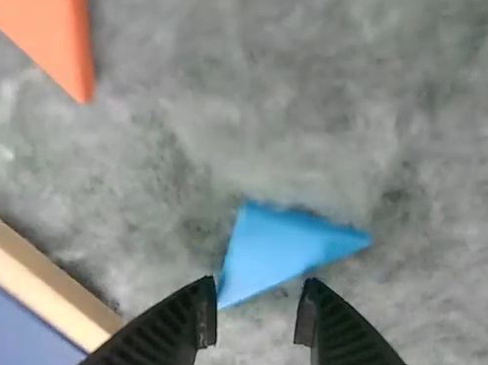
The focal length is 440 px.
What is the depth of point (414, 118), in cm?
10.6
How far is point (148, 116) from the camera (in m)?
0.109
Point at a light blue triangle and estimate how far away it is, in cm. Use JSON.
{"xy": [286, 248], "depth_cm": 11.4}
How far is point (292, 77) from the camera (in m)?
0.103
